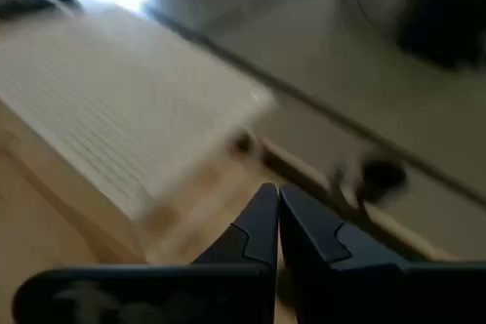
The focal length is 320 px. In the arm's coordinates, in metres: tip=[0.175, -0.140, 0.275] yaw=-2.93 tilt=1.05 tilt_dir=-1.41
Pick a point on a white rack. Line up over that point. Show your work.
White rack: at (120, 119)
Going straight down, the gripper lands: below the picture
Gap right in the picture: about -0.136 m
Gap up in the picture: about 0.171 m
Picture right, in the arm's axes = (cos(yaw), sin(yaw)) = (cos(-2.93), sin(-2.93)) = (-0.978, -0.210)
Picture up, in the arm's axes = (-sin(yaw), cos(yaw)) = (0.210, -0.978)
Move = gap right * picture right + gap up * picture up = -0.136 * (-0.978, -0.210) + 0.171 * (0.210, -0.978) = (0.169, -0.139) m
Goal = tip + move = (0.175, -0.140) + (0.169, -0.139) = (0.344, -0.279) m
Length of the move = sqrt(0.169^2 + (-0.139)^2) = 0.219 m
Lined up to begin with (within 0.02 m)? 0.219 >= 0.02, so no
